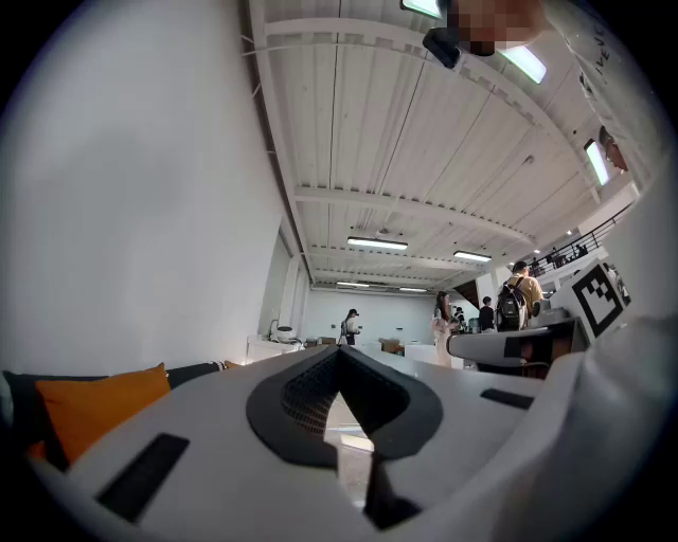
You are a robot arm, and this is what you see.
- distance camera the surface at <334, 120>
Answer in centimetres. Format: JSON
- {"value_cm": 132.5}
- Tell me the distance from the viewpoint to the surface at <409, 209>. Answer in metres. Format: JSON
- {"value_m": 2.269}
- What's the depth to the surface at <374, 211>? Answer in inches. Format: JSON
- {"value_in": 105.1}
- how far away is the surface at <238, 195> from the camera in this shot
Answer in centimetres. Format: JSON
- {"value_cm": 117.0}
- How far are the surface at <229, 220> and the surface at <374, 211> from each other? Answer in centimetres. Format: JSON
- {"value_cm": 225.0}
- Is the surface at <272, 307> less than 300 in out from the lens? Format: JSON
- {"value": true}
